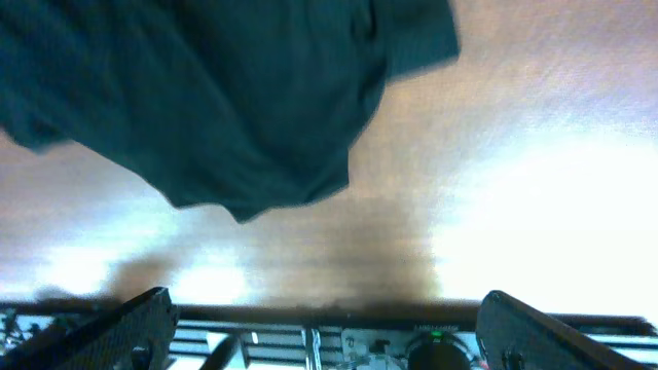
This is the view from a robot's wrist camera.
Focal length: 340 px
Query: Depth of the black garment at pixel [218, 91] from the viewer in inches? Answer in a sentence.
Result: In camera coordinates, the black garment at pixel [218, 91] has a depth of 13.3 inches.
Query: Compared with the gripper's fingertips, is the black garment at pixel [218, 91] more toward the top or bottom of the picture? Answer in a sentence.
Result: The black garment at pixel [218, 91] is closer to the top edge than the gripper's fingertips.
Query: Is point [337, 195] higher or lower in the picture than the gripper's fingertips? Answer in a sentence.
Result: In the picture, point [337, 195] appears higher than the gripper's fingertips.
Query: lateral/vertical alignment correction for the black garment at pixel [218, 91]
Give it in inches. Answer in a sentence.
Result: Relative to where the gripper currently aims, the black garment at pixel [218, 91] lies 4.4 inches to the left and 0.6 inches up.
